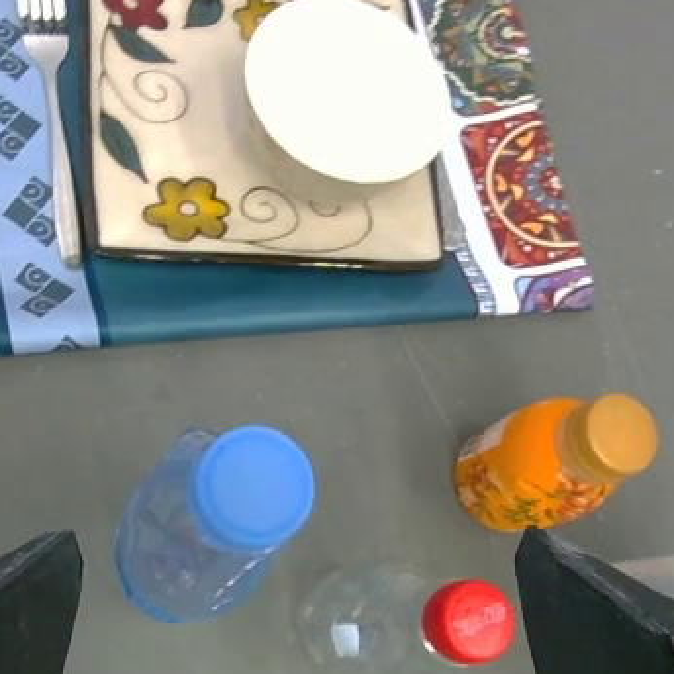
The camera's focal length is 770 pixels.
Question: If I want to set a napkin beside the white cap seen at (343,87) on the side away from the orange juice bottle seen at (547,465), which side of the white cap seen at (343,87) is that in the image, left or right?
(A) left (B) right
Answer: A

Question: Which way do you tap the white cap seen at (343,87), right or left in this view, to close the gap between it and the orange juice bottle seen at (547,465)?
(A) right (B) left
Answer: A

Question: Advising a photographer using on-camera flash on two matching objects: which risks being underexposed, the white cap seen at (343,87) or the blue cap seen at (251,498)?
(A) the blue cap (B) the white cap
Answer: B

